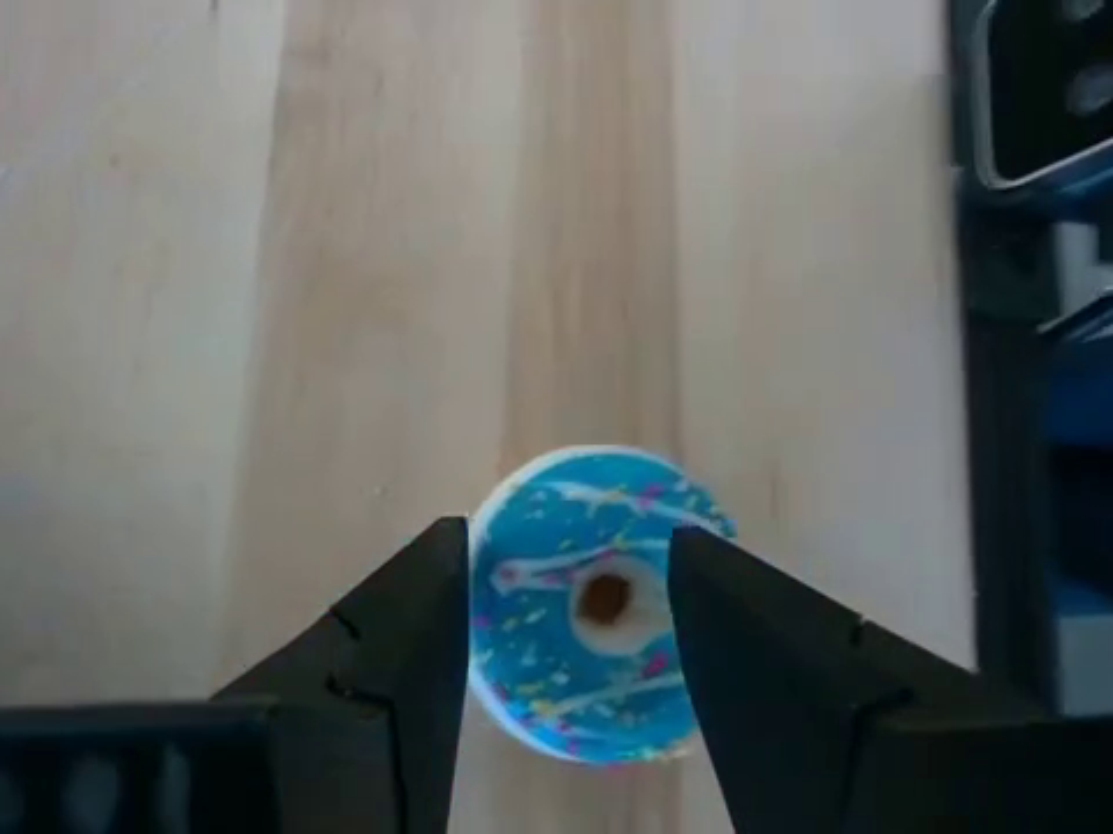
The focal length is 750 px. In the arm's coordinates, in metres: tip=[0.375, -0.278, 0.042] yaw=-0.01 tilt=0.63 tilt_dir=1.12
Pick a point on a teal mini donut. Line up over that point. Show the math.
Teal mini donut: pixel (592, 608)
Going straight down, the gripper lands at: (581, 553)
Offset right in the picture: about 0.002 m
Offset up in the picture: about -0.008 m
Picture right, in the arm's axes = (cos(yaw), sin(yaw)) = (cos(-0.01), sin(-0.01)) = (1.000, -0.010)
Picture up, in the arm's axes = (-sin(yaw), cos(yaw)) = (0.010, 1.000)
Move = offset right * picture right + offset up * picture up = 0.002 * (1.000, -0.010) + (-0.008) * (0.010, 1.000) = (0.002, -0.008) m
Target = tip + move = (0.375, -0.278) + (0.002, -0.008) = (0.377, -0.286) m
Length of the move = sqrt(0.002^2 + (-0.008)^2) = 0.008 m
Lined up before moving (within 0.02 m)? 0.008 < 0.02, so yes
